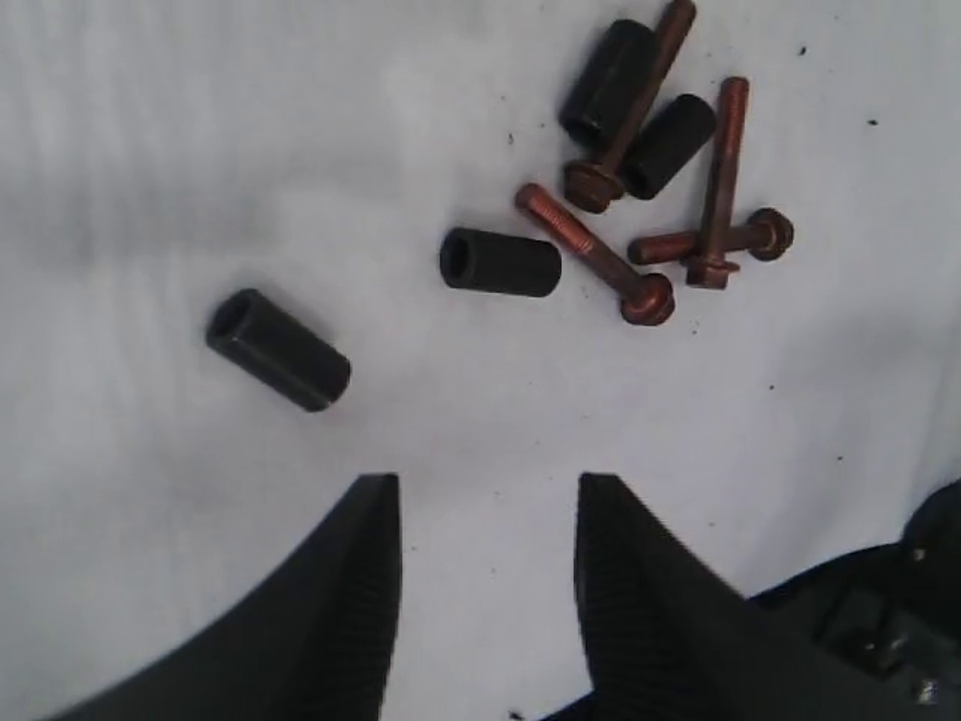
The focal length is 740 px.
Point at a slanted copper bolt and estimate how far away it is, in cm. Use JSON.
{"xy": [593, 253], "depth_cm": 23.6}
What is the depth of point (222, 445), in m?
0.193
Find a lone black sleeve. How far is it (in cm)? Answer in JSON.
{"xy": [280, 350], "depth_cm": 17.9}
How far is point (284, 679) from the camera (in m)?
0.065
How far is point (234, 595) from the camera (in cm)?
20.8
